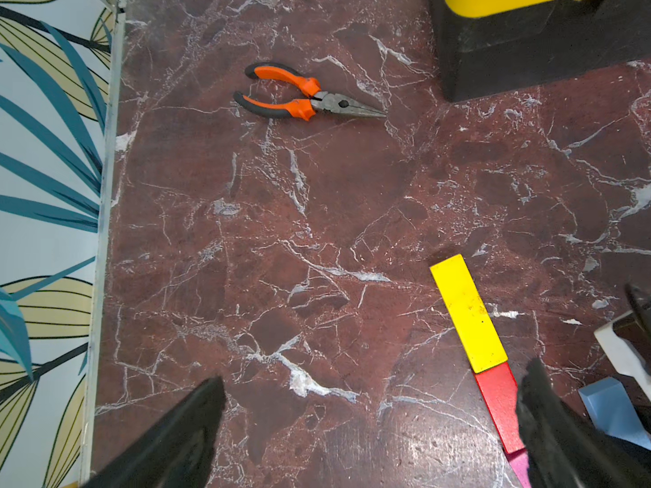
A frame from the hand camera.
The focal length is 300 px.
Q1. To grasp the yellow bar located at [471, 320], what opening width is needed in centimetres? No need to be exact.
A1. about 3 centimeters

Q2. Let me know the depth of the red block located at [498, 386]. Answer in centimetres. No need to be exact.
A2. about 25 centimeters

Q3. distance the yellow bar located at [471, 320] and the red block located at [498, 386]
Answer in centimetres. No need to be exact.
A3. about 5 centimeters

